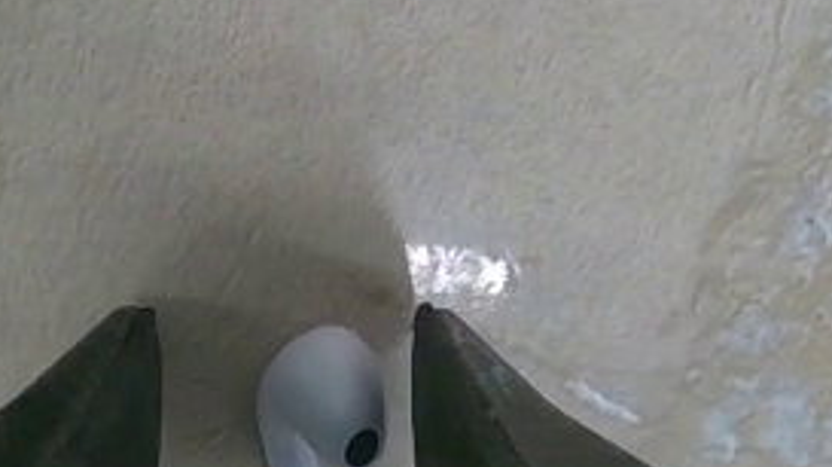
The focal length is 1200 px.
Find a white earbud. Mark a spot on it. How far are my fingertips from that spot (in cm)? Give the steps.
Where the fingertips would meet: at (283, 334), depth ≈ 14.9 cm
White earbud: at (321, 392), depth ≈ 15.2 cm
Ahead = object depth − fingertip depth = 15.2 − 14.9 = 0.3 cm
Right of the fingertips ≈ 0.5 cm
Down from the fingertips ≈ 0.8 cm
Distance = √(ahead² + right² + down²) = √(0.3² + 0.5² + 0.8²) = 1.0 cm
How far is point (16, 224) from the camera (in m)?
0.145
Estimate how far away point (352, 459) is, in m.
0.152
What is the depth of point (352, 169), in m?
0.149
